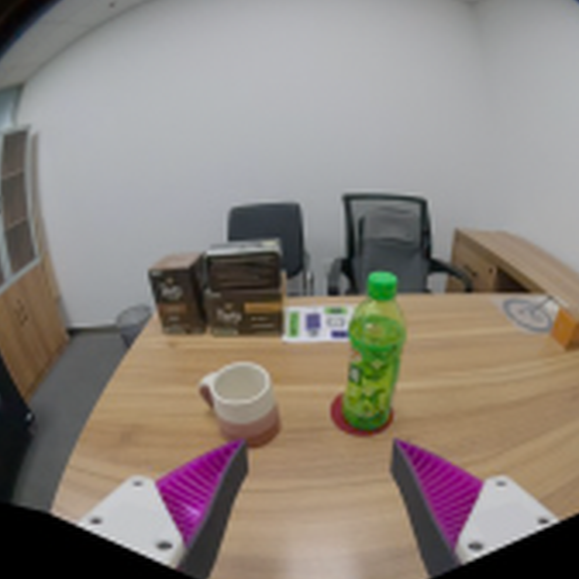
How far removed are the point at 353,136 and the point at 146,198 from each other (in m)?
1.289

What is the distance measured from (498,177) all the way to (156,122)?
2.151m

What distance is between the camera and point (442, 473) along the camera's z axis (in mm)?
90

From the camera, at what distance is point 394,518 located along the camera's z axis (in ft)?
0.769

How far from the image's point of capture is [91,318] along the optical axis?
205.6 cm

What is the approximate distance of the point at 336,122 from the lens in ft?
4.937

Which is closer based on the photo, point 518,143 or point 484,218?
point 518,143

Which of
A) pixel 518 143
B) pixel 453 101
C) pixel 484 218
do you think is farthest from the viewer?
pixel 484 218

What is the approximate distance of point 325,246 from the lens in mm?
1820

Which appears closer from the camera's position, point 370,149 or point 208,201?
point 370,149

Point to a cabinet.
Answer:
[1, 236]

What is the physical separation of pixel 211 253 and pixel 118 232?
165.6 cm

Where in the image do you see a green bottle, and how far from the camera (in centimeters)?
(373, 349), 29.8 centimeters

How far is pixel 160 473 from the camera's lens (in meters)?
0.304

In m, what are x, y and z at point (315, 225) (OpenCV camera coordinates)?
(0.149, -0.384, 1.771)

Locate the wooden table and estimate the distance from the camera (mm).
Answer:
(325,494), 275 mm

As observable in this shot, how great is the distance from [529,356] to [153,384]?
712mm

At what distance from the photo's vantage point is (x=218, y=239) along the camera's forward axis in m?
1.810

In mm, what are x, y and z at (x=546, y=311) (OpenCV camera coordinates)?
(683, 35, 584)

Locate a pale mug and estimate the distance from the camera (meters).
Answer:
[239,391], 0.387 meters

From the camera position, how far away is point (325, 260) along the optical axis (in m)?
1.857
